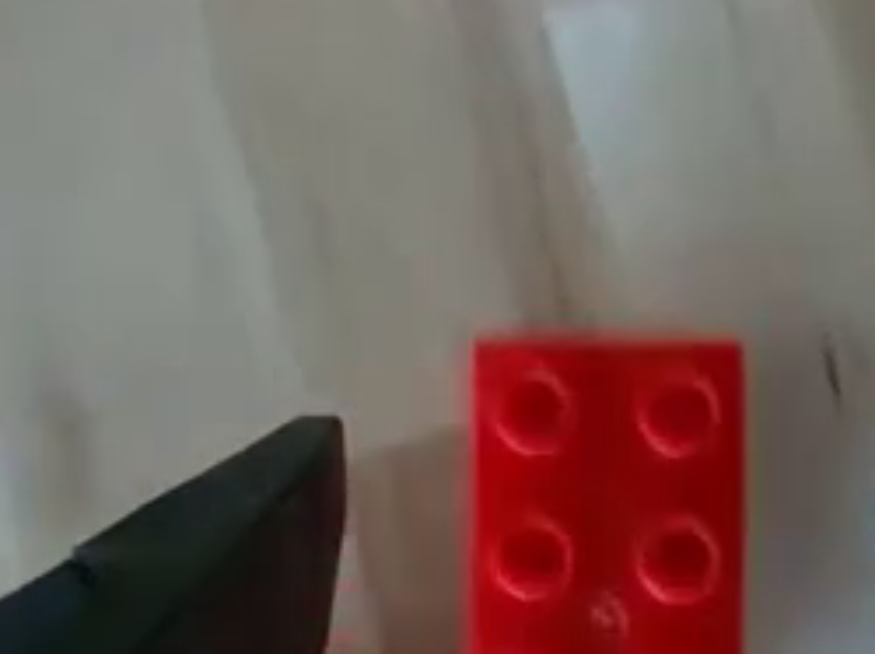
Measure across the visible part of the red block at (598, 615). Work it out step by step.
Real size ≈ 3.0 cm
Edge pixels: (472, 613), (741, 618)
Size in the image = sqrt((741 - 472)^2 + (618 - 613)^2) = 269 px
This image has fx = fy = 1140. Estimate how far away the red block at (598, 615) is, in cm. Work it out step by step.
Distance from the camera = focal length * real size / size in the image = 1140 * 3.0 / 269 = 12.7 cm
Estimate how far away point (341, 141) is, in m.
0.149
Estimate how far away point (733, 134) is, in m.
0.145
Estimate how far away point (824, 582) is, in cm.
14.3
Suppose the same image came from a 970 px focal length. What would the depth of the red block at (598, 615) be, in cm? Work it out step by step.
Distance from the camera = focal length * real size / size in the image = 970 * 3.0 / 269 = 10.8 cm
